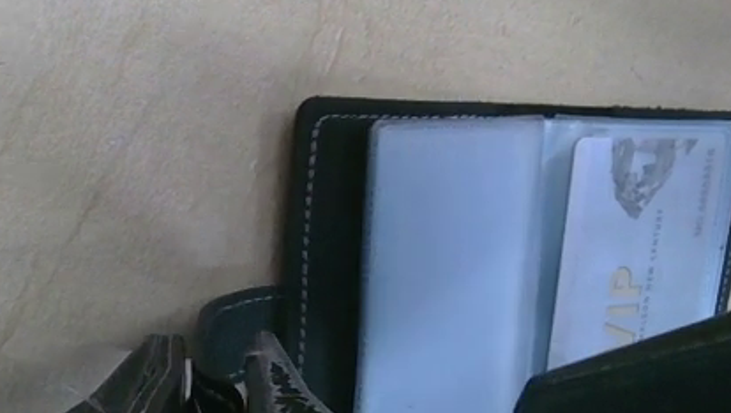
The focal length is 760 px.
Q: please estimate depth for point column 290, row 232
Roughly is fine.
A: 7 inches
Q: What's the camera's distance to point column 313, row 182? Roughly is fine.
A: 7 inches
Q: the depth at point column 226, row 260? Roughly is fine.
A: 7 inches
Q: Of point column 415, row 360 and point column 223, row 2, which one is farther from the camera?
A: point column 415, row 360
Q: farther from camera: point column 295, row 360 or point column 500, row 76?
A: point column 500, row 76
